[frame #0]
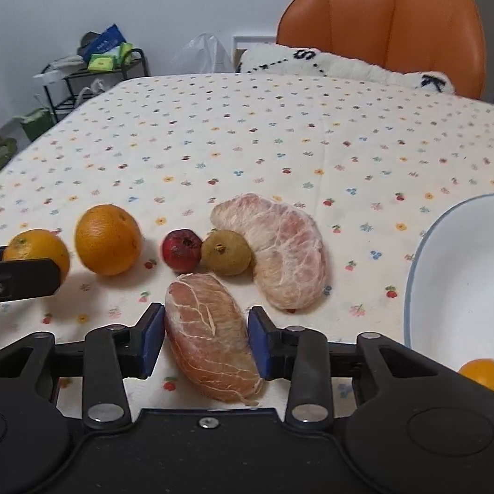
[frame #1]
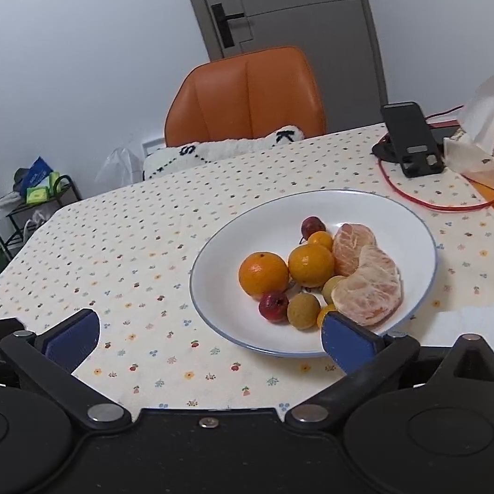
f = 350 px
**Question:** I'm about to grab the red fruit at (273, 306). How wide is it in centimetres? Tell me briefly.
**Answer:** The width of the red fruit at (273, 306) is 2.2 centimeters.

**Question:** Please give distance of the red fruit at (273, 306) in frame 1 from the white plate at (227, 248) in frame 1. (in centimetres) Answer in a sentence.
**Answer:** The distance of the red fruit at (273, 306) in frame 1 from the white plate at (227, 248) in frame 1 is about 9.4 centimeters.

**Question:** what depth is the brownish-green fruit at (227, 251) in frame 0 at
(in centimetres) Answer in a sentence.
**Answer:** The brownish-green fruit at (227, 251) in frame 0 is at a depth of 18.3 centimeters.

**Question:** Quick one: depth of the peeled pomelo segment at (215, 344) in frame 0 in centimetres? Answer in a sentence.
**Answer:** The camera sees the peeled pomelo segment at (215, 344) in frame 0 at a depth of 12.2 centimeters.

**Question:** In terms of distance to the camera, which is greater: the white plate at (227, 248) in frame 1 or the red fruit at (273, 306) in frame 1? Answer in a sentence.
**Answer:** Of the white plate at (227, 248) in frame 1 and the red fruit at (273, 306) in frame 1, the camera is farther from the white plate.

